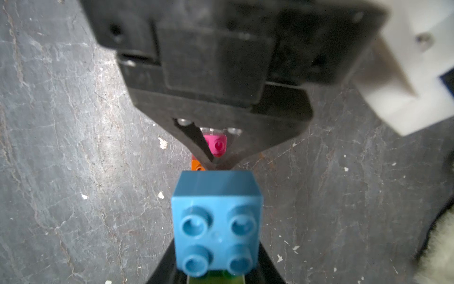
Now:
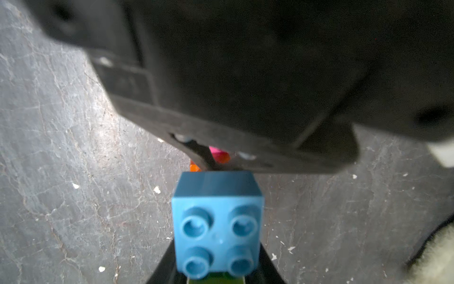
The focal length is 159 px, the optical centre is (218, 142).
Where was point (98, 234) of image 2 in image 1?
[105, 245]
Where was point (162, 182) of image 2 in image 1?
[166, 187]
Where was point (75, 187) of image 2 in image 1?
[84, 197]
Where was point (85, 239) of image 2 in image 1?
[93, 251]
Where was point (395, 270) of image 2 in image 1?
[405, 264]
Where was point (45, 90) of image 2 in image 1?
[60, 109]
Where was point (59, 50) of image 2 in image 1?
[73, 74]
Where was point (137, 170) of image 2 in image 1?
[141, 177]
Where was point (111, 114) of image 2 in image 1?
[117, 127]
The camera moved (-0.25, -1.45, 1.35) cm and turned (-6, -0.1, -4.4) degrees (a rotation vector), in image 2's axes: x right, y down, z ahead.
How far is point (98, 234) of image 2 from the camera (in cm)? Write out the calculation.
Match in image 1: (105, 245)
Lens distortion: small, but non-square pixels can throw off triangulation
Depth: about 16.3 cm
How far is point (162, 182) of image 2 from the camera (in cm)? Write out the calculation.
Match in image 1: (166, 187)
Lens distortion: small
With the camera's turn undone = (166, 187) rotated by (6, 0.1, 4.4) degrees = (165, 165)
Parallax in y = 165 - 182 = -17 px
Pixels from centre = 165 - 142 = 23 px
Depth = (focal length * move down - pixels from centre * move ahead) / parallax = (159 * (-1.45) - 23 * 1.35) / (-17) = (-230.55 - 31.05) / (-17) = -261.6 / (-17) = 15.4 cm
